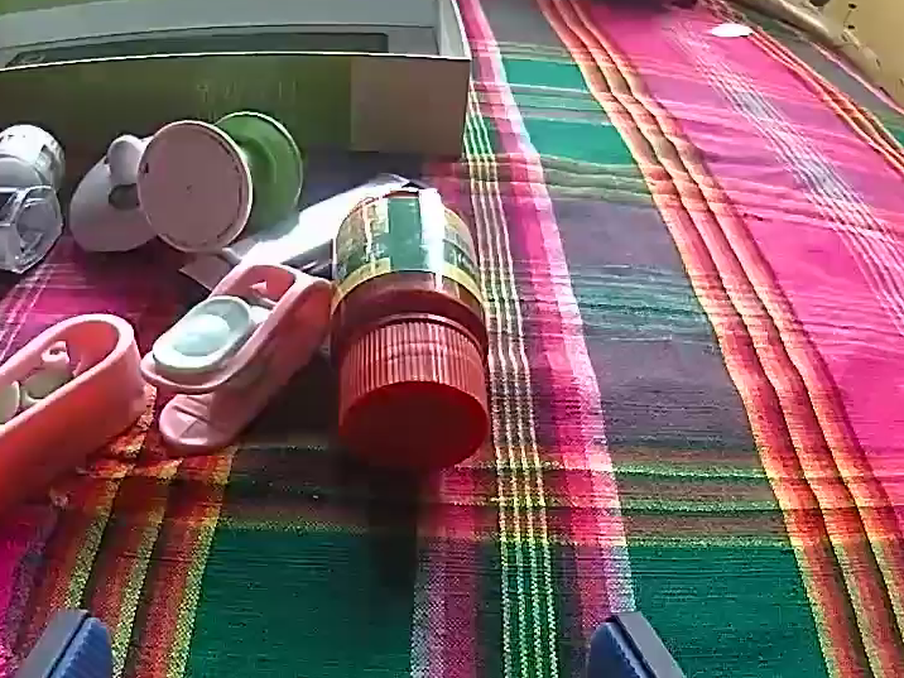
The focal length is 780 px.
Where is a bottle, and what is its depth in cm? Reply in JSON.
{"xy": [408, 285], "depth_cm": 14.3}
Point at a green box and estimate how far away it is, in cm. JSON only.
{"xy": [120, 63], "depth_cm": 22.4}
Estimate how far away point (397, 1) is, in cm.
33.4
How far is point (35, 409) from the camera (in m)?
0.14
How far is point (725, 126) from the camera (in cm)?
28.2
